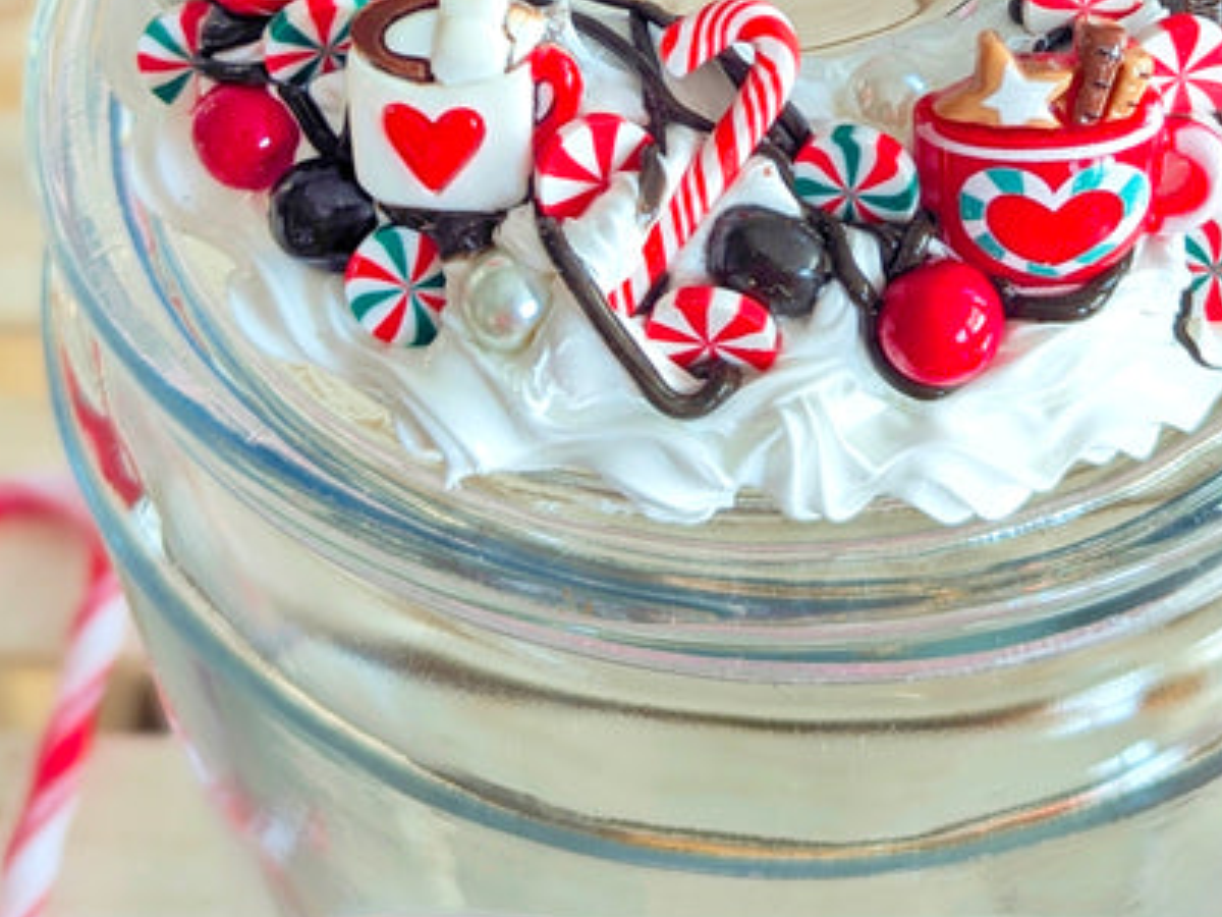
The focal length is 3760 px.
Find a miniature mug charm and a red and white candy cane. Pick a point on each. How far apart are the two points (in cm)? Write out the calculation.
Miniature mug charm: at (1043, 160), depth ≈ 33.9 cm
Red and white candy cane: at (725, 132), depth ≈ 34.2 cm
Offset across the image ≈ 2.9 cm
Depth offset = 34.2 - 33.9 = 0.3 cm
Distance = √(offset across the image² + depth offset²) = √(2.9² + 0.3²) = 2.9 cm
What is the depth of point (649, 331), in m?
0.34
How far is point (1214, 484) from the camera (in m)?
0.36
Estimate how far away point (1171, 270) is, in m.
0.35
